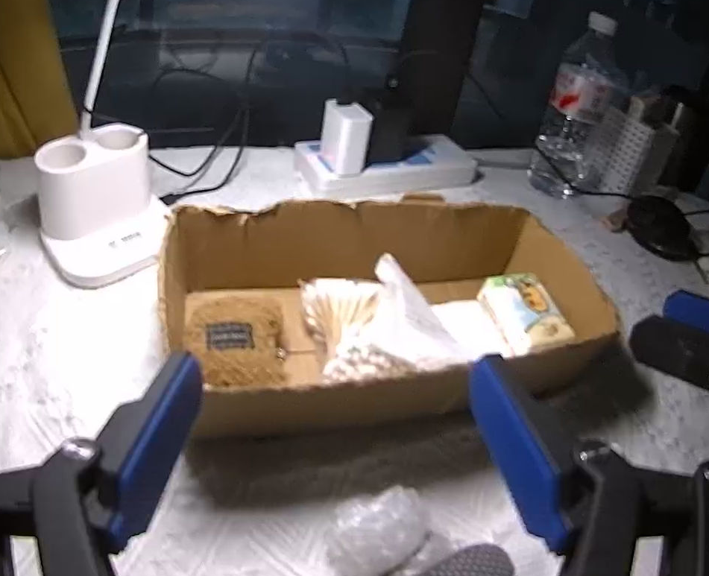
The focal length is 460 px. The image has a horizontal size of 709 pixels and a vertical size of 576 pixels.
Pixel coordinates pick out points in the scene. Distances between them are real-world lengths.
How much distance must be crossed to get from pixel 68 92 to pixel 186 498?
0.361 metres

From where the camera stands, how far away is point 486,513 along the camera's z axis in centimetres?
22.1

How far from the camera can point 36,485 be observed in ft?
0.199

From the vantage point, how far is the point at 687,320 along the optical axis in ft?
0.559

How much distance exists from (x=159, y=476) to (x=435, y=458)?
0.188 m

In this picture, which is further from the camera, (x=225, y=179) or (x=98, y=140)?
(x=225, y=179)

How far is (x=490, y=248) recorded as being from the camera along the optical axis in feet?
1.127

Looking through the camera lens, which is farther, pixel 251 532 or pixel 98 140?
pixel 98 140

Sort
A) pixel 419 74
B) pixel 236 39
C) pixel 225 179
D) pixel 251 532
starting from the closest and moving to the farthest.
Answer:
pixel 251 532
pixel 225 179
pixel 236 39
pixel 419 74

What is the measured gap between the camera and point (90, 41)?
1.216 ft

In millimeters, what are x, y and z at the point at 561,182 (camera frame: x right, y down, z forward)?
(249, -121, 493)

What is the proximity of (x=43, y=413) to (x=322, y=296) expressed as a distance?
0.592 ft

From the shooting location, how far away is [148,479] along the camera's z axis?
7.9 cm

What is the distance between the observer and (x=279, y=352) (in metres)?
0.244

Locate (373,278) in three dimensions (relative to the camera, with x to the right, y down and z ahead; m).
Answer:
(0.013, -0.007, 0.327)

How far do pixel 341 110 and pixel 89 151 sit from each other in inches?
8.46

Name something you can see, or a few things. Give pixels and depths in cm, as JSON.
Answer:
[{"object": "cardboard box", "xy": [382, 397], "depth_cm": 21.0}]

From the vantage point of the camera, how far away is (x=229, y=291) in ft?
0.969
